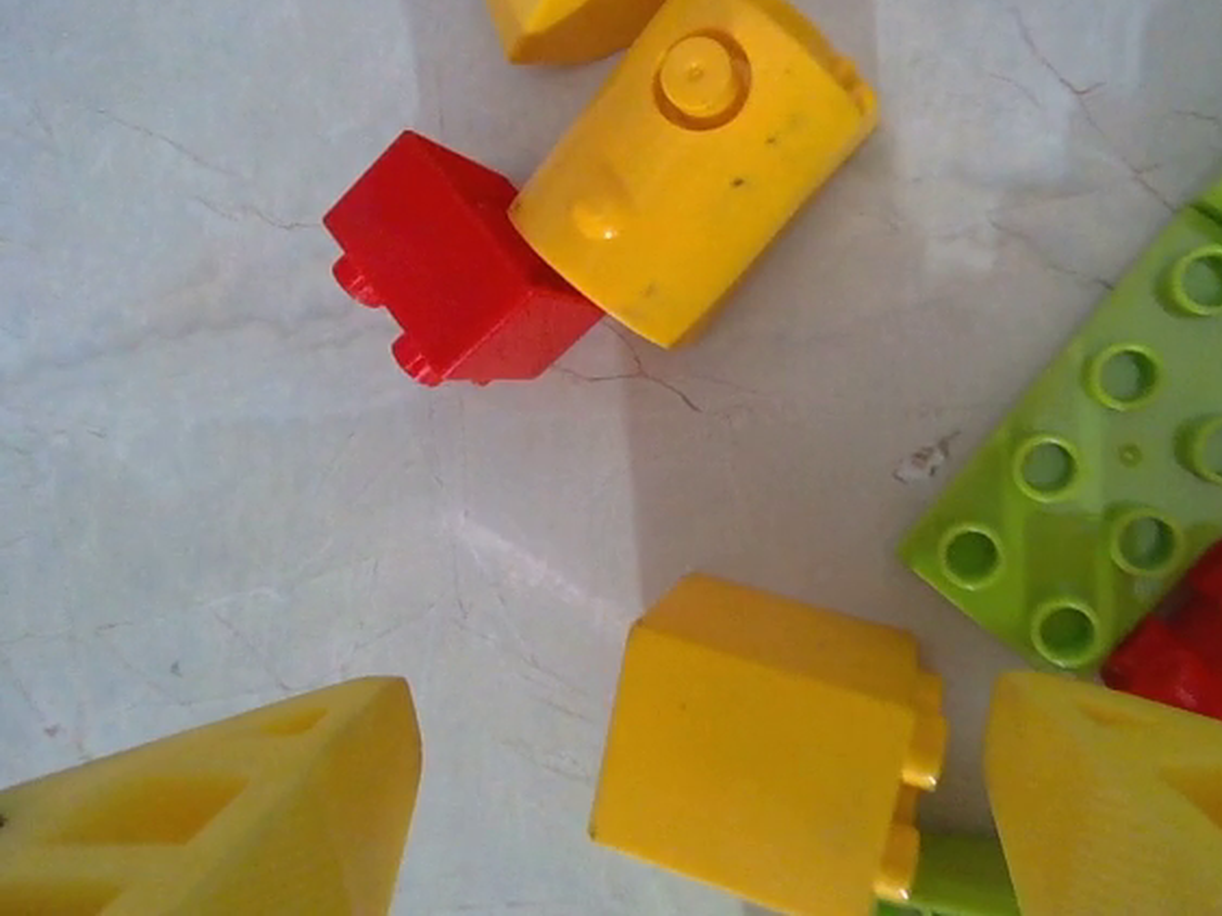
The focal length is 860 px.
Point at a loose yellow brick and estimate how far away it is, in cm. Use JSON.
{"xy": [760, 765], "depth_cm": 10.9}
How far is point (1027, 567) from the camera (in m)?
0.12
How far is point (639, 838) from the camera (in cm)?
11.4
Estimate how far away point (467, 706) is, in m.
0.16
